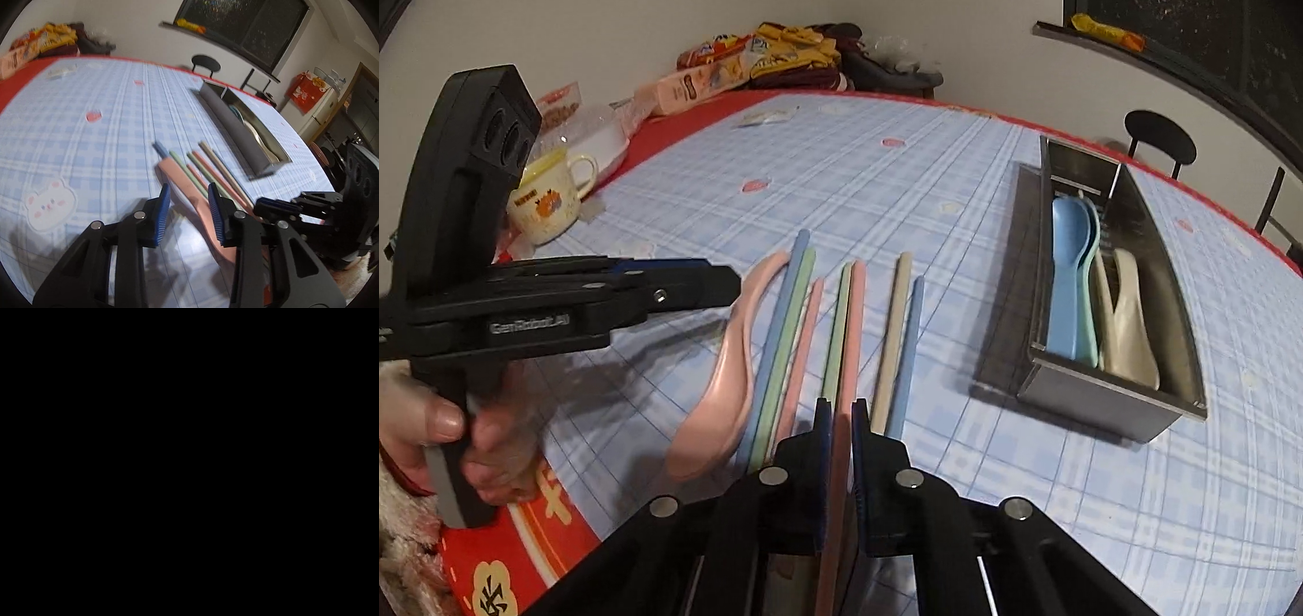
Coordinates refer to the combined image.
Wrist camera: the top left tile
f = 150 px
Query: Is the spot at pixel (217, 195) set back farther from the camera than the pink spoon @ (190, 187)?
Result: No
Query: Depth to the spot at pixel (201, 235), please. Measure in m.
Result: Around 0.130 m
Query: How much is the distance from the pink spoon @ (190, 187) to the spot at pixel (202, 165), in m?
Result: Around 0.057 m
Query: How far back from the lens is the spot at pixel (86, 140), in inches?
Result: Around 5.8 in
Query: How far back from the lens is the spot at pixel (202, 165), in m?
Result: Around 0.194 m
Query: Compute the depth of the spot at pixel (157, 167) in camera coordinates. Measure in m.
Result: Around 0.166 m
